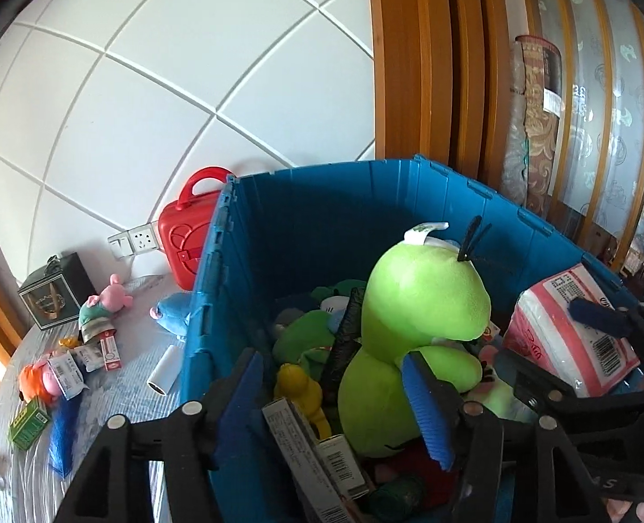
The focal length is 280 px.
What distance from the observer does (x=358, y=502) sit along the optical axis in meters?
0.18

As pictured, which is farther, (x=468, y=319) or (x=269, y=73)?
(x=269, y=73)

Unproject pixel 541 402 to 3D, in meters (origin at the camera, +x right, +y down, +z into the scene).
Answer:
(0.095, 0.059, 0.078)

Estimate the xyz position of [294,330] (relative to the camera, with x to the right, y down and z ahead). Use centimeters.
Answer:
(-3.8, 9.3, 36.4)

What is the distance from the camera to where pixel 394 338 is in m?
0.21

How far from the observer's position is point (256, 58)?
56.3 centimetres

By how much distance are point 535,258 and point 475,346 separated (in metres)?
0.15

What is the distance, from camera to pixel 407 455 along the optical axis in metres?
0.20

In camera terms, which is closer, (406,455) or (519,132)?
(406,455)

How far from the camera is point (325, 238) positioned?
1.916ft

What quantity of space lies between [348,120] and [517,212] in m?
0.58

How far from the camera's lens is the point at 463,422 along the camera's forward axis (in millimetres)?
67

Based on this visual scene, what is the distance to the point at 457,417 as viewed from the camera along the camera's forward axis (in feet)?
0.23

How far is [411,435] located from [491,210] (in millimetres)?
330

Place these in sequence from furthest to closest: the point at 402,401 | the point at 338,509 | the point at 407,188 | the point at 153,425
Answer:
the point at 407,188 → the point at 402,401 → the point at 338,509 → the point at 153,425

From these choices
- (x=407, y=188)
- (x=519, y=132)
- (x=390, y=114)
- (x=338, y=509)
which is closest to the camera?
(x=338, y=509)

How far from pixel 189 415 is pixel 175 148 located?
0.74m

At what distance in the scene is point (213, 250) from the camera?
0.24m

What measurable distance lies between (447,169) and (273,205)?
0.34 metres

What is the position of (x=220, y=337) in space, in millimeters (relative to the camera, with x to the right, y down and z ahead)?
(-69, 50, 171)

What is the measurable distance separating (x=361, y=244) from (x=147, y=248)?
0.63 meters

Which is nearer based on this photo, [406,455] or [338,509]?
[338,509]

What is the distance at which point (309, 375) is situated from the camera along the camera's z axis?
307 millimetres
